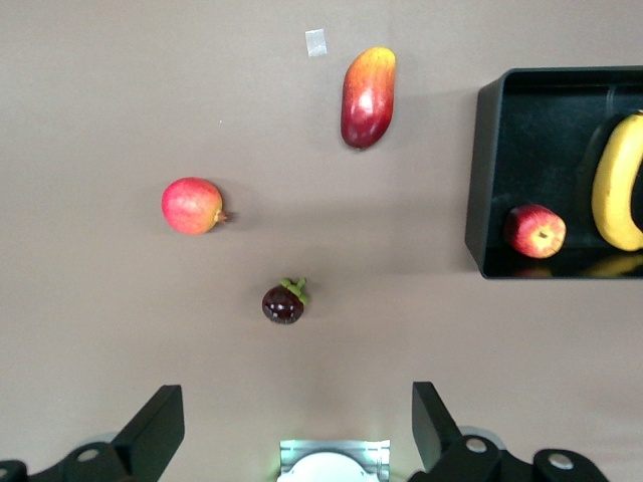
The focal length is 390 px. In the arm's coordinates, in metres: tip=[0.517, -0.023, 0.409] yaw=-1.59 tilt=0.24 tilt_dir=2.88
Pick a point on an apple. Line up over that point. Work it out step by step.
Apple: at (534, 230)
Going straight down, the gripper lands at: (333, 198)
Error right in the image ≈ 0.256 m
Error up in the image ≈ -0.029 m
Image right, in the arm's axes = (cos(yaw), sin(yaw)) = (cos(-1.59), sin(-1.59)) = (-0.019, -1.000)
Image up, in the arm's axes = (-sin(yaw), cos(yaw)) = (1.000, -0.019)
Move = error right * image right + error up * image up = 0.256 * (-0.019, -1.000) + (-0.029) * (1.000, -0.019) = (-0.034, -0.255) m
Goal = tip + move = (0.517, -0.023) + (-0.034, -0.255) = (0.483, -0.278) m
Length of the move = sqrt((-0.034)^2 + (-0.255)^2) = 0.257 m
Lined up before moving (within 0.02 m)? 0.257 >= 0.02, so no
